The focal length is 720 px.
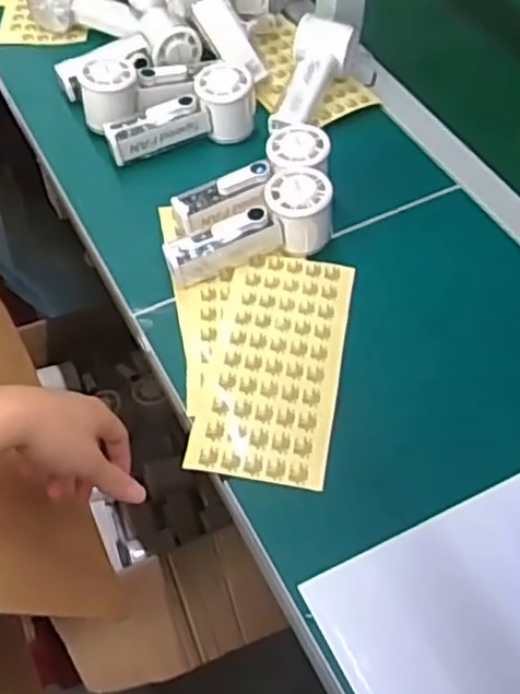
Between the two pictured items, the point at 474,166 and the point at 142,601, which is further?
the point at 142,601

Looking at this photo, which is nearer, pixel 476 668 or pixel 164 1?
pixel 476 668

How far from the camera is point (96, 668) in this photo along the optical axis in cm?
84.7

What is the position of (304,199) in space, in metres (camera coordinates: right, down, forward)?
(0.038, -0.126, 0.617)

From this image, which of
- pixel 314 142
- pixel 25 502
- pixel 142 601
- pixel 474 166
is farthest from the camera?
pixel 142 601

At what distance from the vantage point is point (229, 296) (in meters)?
0.626

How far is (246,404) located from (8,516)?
0.622 ft

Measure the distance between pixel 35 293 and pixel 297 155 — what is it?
0.644 metres

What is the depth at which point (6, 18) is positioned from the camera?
88.1 cm

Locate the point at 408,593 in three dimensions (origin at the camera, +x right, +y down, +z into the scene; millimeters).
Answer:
(102, 170, 489)

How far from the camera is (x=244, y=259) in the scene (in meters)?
0.654

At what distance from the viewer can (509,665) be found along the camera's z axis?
18.08 inches

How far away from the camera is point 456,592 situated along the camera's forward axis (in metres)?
0.487

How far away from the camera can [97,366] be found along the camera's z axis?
1064mm

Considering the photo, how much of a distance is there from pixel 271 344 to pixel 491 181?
0.299m

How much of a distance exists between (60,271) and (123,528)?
0.431m

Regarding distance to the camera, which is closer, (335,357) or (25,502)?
(25,502)

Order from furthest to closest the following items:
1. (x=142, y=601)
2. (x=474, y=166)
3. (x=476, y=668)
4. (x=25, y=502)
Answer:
(x=142, y=601) > (x=474, y=166) > (x=25, y=502) > (x=476, y=668)

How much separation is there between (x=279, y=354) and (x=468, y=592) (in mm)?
229

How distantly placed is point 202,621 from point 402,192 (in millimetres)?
545

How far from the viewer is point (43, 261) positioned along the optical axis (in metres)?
1.139

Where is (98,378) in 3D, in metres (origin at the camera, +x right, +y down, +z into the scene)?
(-0.238, 0.047, 1.065)

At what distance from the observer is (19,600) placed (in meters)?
0.453
